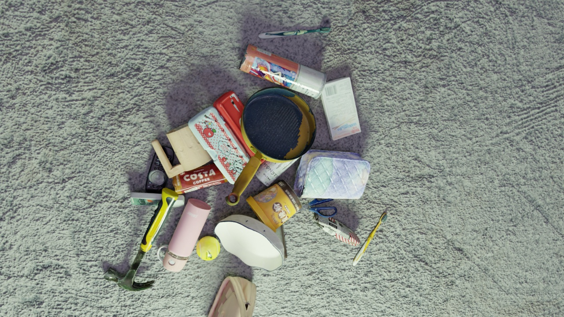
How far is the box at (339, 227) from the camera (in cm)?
117.1
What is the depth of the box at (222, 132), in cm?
102.2
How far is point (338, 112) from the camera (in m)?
1.085
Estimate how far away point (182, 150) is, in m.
0.974
